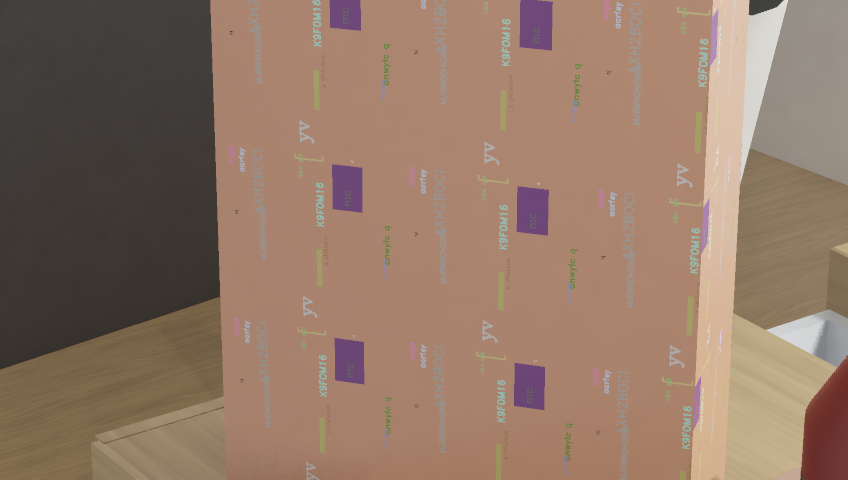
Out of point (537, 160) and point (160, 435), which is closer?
point (537, 160)

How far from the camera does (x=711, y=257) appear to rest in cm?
84.5

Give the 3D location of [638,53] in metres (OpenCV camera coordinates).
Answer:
(0.066, -0.058, 0.806)

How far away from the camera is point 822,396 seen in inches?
28.61

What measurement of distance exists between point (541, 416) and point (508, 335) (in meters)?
0.030

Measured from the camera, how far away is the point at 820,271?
455.0 cm

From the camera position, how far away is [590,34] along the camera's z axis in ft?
2.653

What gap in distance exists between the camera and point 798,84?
4.948 m

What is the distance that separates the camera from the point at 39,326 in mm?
4218

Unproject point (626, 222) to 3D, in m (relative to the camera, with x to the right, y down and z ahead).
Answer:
(0.064, -0.006, 0.829)

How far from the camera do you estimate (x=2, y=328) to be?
417.0 centimetres

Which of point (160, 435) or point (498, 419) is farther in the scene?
point (160, 435)

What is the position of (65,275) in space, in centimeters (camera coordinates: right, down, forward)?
(-58.1, 5.8, 422.0)

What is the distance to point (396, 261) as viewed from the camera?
0.860 m

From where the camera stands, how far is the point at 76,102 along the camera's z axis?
162.56 inches

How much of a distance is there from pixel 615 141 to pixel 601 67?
25mm

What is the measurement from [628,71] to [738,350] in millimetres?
252

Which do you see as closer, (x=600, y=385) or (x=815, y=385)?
(x=600, y=385)

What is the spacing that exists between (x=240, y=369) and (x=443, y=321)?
0.257 feet

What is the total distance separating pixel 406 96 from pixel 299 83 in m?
0.037

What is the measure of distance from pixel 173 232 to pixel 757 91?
10.007ft
